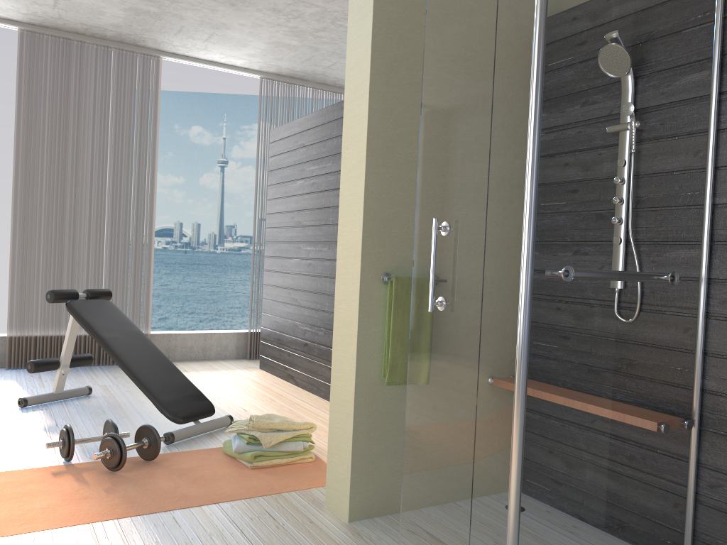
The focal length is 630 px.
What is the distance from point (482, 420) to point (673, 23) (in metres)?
1.37

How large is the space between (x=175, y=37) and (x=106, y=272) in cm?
205

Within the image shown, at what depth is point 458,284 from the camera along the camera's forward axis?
6.41 feet

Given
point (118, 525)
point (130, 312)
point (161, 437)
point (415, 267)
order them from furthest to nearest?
point (130, 312) > point (161, 437) > point (118, 525) > point (415, 267)

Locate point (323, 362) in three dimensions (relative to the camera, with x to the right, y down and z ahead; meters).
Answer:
(-0.29, 0.66, 4.60)

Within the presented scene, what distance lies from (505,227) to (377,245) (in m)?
0.76

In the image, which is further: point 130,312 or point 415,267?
point 130,312

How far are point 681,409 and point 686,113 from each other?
97cm

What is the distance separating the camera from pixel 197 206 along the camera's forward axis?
3470 cm

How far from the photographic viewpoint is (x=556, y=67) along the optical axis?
1727 mm

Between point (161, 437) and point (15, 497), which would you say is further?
point (161, 437)

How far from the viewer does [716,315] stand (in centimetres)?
211

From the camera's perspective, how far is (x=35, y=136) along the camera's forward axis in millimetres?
5091

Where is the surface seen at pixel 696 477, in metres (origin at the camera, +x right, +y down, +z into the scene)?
(1.13, 0.70, 2.14)

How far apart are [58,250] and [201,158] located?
1211 inches

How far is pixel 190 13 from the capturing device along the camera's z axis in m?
4.62

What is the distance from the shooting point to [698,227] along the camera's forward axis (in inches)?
82.4

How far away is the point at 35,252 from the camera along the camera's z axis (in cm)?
513

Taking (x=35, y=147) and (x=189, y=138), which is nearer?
(x=35, y=147)

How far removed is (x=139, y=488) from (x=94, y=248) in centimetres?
319

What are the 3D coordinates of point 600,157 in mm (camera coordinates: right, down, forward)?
(689, -336, 1832)

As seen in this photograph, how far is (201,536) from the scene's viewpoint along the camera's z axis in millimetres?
2266

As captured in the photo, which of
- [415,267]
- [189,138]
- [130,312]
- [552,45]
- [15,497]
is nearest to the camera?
[552,45]
